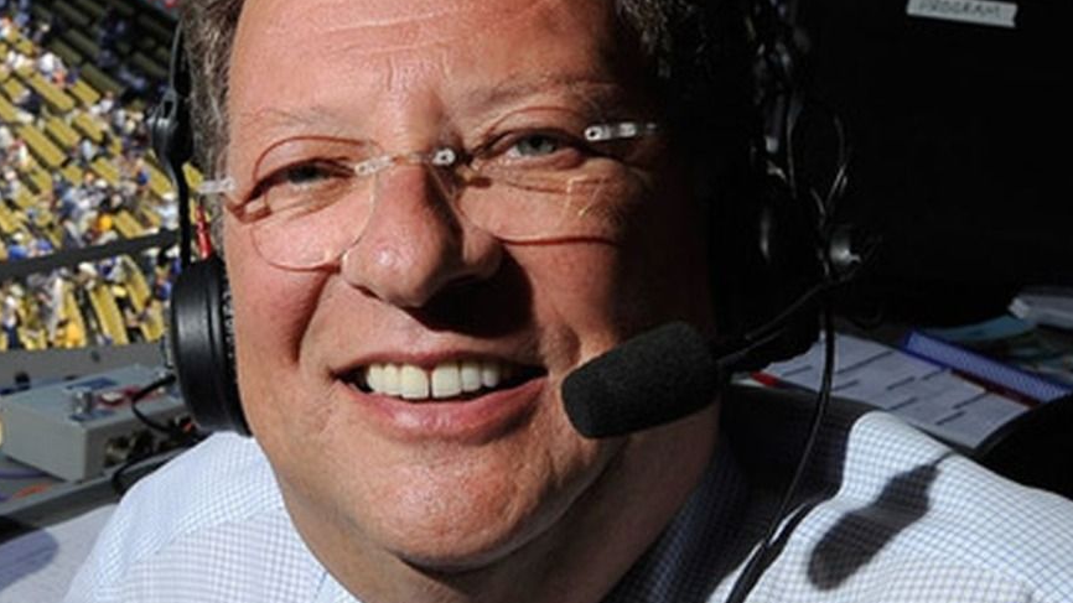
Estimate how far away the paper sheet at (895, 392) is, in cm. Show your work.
Opposite edges: (766, 372), (1025, 408)
Physical span: about 29.1 cm
Span in the image = sqrt((1025 - 766)^2 + (408 - 372)^2) = 261 px
Focal length: about 1500 px
Distance = focal length * physical span / span in the image = 1500 * 29.1 / 261 = 167.2 cm
